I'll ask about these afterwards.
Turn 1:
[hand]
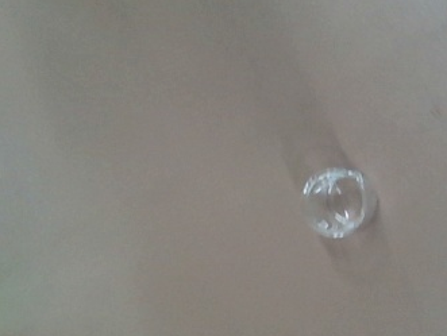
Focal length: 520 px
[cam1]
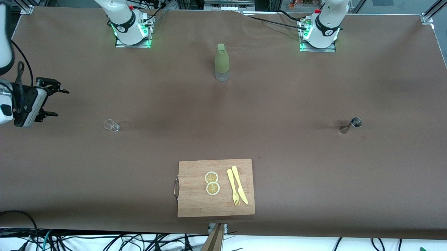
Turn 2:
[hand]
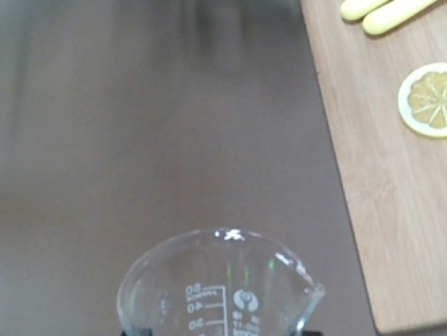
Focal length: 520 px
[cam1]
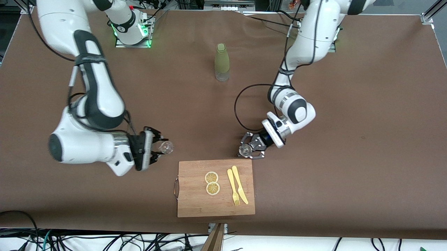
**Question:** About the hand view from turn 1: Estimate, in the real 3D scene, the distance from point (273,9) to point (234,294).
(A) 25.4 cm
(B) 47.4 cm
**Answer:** A

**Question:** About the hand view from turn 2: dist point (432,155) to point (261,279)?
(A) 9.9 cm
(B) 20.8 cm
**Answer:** B

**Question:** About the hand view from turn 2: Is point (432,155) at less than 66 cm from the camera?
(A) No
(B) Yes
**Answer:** B

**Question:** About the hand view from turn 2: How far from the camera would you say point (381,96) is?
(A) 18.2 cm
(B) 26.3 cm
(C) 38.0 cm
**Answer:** C

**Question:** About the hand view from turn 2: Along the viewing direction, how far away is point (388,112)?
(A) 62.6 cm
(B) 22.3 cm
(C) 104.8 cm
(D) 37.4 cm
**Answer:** D

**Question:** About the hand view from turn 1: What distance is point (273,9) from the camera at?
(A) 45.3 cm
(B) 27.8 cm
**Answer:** A

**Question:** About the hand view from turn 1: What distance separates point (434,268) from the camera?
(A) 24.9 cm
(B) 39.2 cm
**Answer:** B

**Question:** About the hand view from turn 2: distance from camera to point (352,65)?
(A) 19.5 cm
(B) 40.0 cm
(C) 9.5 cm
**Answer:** B

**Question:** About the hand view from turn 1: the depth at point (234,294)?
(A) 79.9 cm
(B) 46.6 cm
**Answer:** B

